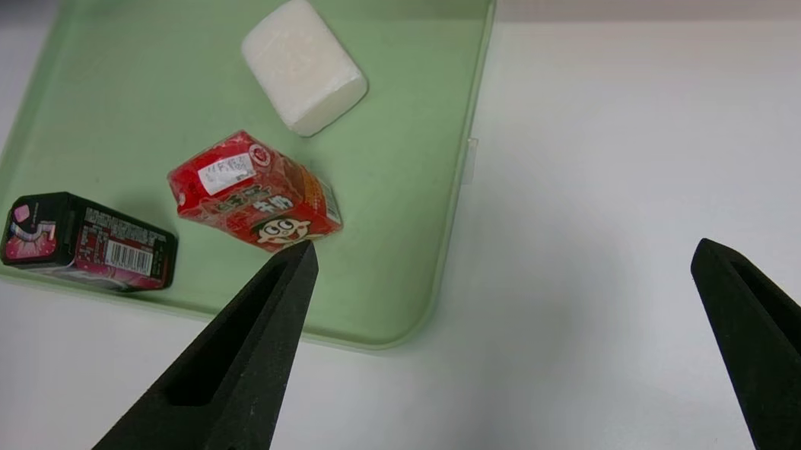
To push the red carton at column 248, row 192 off the farther of the photo's left and right edges, which side of it do I poke, right or left?
Left
Of the two upright gridlines in a rule-of-thirds overlay, which one, left or right, is more distant from the red carton at column 248, row 192?
Right
